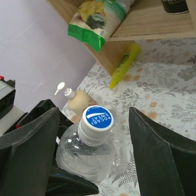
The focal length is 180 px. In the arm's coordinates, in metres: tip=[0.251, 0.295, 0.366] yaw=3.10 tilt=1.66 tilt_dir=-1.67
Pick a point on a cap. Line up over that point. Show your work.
Cap: pixel (96, 124)
Where the gripper would land: (111, 127)
Offset right in the picture: about -0.010 m
Offset up in the picture: about 0.003 m
Picture right, in the arm's axes = (cos(yaw), sin(yaw)) = (cos(3.10), sin(3.10)) = (-0.999, 0.042)
Picture up, in the arm's axes = (-sin(yaw), cos(yaw)) = (-0.042, -0.999)
Move = offset right * picture right + offset up * picture up = -0.010 * (-0.999, 0.042) + 0.003 * (-0.042, -0.999) = (0.010, -0.003) m
Target = tip + move = (0.251, 0.295) + (0.010, -0.003) = (0.261, 0.292) m
Length of the move = sqrt(0.010^2 + (-0.003)^2) = 0.010 m
Lined up before the move (within 0.02 m)? 0.010 < 0.02, so yes
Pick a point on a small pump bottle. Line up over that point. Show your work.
Small pump bottle: pixel (74, 98)
Where the gripper would land: (111, 127)
Offset right in the picture: about -0.230 m
Offset up in the picture: about 0.297 m
Picture right, in the arm's axes = (cos(yaw), sin(yaw)) = (cos(3.10), sin(3.10)) = (-0.999, 0.042)
Picture up, in the arm's axes = (-sin(yaw), cos(yaw)) = (-0.042, -0.999)
Move = offset right * picture right + offset up * picture up = -0.230 * (-0.999, 0.042) + 0.297 * (-0.042, -0.999) = (0.217, -0.306) m
Target = tip + move = (0.251, 0.295) + (0.217, -0.306) = (0.468, -0.011) m
Length of the move = sqrt(0.217^2 + (-0.306)^2) = 0.375 m
Lined up before the move (within 0.02 m)? 0.375 >= 0.02, so no
